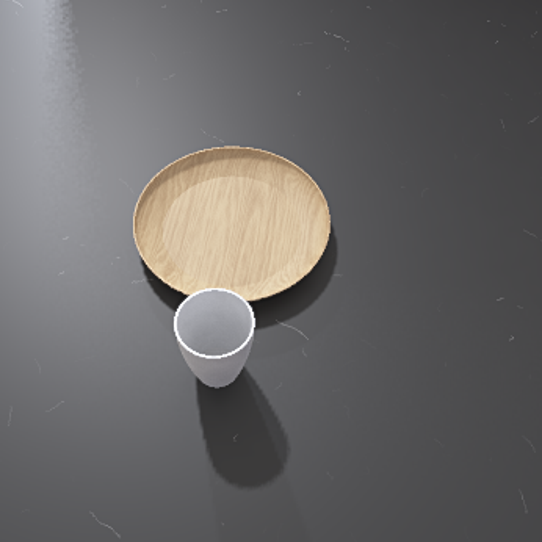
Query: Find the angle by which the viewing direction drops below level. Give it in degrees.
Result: 56°.
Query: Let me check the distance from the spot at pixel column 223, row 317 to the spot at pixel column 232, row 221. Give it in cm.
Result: 9.9 centimeters.
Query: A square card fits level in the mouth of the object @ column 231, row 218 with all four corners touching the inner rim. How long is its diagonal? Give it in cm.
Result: 13.5 centimeters.
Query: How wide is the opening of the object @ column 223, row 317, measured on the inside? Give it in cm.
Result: 4.3 centimeters.
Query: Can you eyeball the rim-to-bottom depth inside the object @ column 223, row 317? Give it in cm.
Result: 5.4 centimeters.
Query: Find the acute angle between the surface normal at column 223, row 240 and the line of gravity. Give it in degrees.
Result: 0°.
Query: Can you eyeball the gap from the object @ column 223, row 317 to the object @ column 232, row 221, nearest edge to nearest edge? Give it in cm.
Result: 2.1 centimeters.
